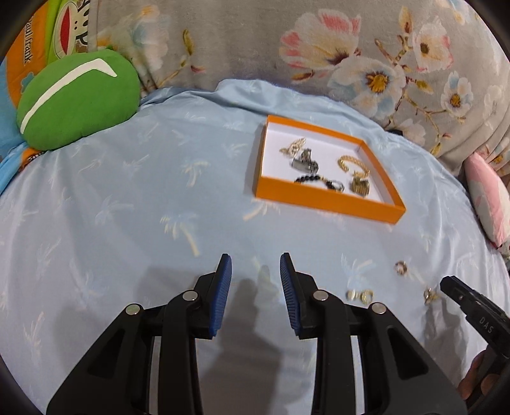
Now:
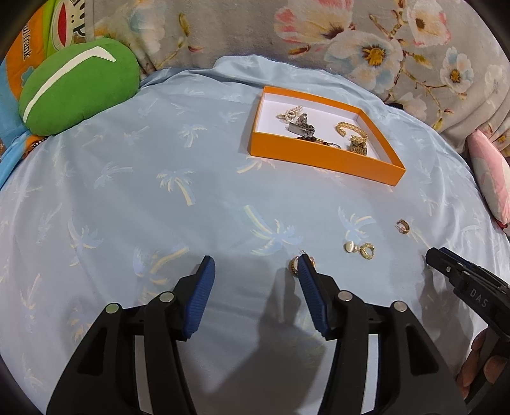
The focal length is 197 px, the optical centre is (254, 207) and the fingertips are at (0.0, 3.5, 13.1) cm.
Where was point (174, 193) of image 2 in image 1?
[180, 242]
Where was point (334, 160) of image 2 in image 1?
[337, 203]
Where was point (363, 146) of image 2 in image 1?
[366, 183]
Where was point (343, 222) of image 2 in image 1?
[345, 270]
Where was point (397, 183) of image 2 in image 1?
[397, 221]
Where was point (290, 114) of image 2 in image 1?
[294, 148]
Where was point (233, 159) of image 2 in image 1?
[238, 202]
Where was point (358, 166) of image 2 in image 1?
[360, 208]
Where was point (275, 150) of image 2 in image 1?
[280, 194]
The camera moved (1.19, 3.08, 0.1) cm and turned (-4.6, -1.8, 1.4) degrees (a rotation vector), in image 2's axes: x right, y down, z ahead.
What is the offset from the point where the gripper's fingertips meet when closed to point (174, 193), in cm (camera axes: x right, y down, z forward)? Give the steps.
Match in image 1: (180, 242)
Lens distortion: too large to triangulate
Depth by eye ≈ 16.9 cm
Right of the camera ≈ -7.3 cm
Down from the camera ≈ -1.2 cm
Offset = (right, down, depth) − fingertips = (-7.3, -1.2, 16.9) − (0.0, 3.5, 13.1) = (-7.3, -4.7, 3.8) cm
Between the fingers? no
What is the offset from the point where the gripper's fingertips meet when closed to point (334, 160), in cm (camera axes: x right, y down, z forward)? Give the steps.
Match in image 1: (337, 203)
Lens distortion: too large to triangulate
Depth by eye ≈ 21.1 cm
Right of the camera ≈ 9.2 cm
Down from the camera ≈ -5.4 cm
Offset = (right, down, depth) − fingertips = (9.2, -5.4, 21.1) − (0.0, 3.5, 13.1) = (9.2, -8.9, 8.0) cm
Between the fingers? no
